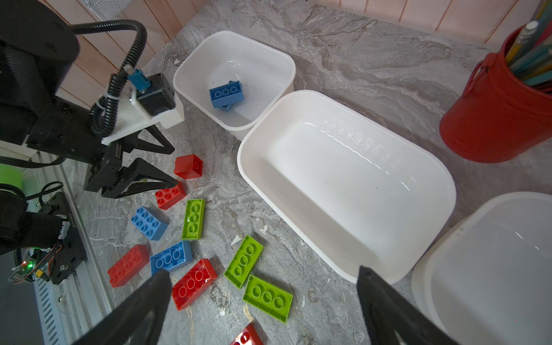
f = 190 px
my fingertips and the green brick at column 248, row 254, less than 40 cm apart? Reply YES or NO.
YES.
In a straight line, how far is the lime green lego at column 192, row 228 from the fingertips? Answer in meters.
0.275
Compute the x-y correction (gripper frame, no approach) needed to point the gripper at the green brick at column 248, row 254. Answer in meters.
0.028 left / 0.145 down
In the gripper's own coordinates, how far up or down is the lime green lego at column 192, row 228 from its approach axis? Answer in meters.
0.145 down
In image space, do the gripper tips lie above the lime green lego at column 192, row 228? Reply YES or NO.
NO.
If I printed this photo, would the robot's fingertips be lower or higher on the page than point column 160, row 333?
Higher.
